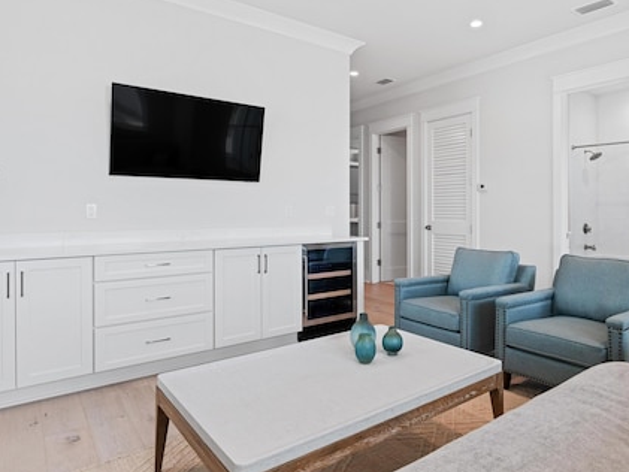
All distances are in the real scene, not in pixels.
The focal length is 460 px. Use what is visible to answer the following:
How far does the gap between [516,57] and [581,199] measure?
1944 millimetres

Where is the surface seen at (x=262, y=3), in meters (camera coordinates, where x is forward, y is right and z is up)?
(3.75, -0.41, 1.88)

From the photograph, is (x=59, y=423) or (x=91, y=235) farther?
(x=91, y=235)

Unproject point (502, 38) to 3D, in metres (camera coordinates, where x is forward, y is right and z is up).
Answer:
(4.19, 1.82, 1.92)

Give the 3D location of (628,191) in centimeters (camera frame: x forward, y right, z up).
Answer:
(478, 355, 50)

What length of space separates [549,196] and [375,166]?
291cm

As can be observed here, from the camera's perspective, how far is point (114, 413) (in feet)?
9.20

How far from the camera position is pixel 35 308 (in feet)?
9.52

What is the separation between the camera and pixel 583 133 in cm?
532

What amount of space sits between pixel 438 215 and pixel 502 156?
1.18 metres

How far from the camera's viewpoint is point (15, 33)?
3.13 m

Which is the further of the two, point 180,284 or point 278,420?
point 180,284

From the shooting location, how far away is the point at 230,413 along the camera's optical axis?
168 cm

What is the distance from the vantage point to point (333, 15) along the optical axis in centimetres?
389

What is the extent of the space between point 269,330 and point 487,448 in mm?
2663

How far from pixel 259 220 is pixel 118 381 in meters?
1.58

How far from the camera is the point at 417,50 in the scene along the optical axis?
15.2 feet

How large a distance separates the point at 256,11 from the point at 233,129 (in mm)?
1008

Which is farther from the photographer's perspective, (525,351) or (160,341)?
(160,341)

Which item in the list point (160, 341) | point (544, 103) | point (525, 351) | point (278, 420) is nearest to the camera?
point (278, 420)

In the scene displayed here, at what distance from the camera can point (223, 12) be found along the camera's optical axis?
3.78m

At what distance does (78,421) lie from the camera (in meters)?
2.71

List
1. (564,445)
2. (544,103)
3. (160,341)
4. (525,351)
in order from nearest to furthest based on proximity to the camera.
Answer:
(564,445) < (525,351) < (160,341) < (544,103)
